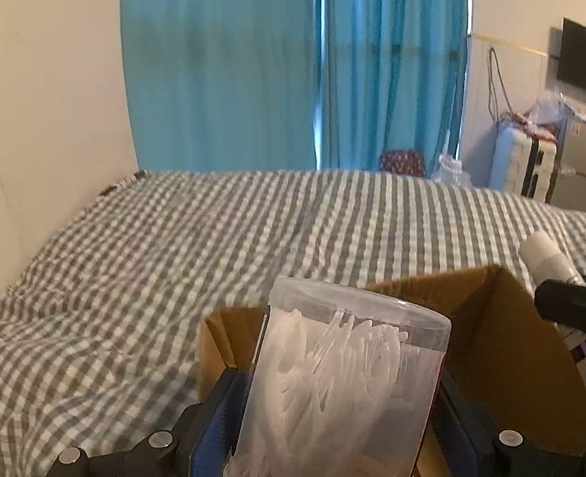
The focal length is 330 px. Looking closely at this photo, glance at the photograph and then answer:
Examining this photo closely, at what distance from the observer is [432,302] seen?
0.216 m

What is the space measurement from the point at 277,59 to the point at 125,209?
119.5 cm

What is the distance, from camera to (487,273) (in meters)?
0.210

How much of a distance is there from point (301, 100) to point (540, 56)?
1.504 meters

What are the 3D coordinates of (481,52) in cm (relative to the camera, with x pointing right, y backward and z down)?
(107.4, -155.8, -118.4)

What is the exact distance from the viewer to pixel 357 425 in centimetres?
7.2

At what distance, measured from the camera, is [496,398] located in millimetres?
205

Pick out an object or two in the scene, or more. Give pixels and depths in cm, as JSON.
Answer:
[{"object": "open cardboard box", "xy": [509, 350], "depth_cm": 19.7}]

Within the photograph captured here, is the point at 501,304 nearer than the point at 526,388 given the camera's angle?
No

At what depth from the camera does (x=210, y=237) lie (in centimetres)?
45.2

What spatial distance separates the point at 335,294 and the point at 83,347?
0.310 meters

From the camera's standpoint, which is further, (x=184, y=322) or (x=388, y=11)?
(x=388, y=11)

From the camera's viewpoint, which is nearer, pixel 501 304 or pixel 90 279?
pixel 501 304

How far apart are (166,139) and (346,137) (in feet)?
5.050

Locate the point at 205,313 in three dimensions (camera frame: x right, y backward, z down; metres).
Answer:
(-0.090, -0.325, 0.073)

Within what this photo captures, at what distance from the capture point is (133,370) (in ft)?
0.871

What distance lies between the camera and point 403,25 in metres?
1.717

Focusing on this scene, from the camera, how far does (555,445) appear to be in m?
0.134
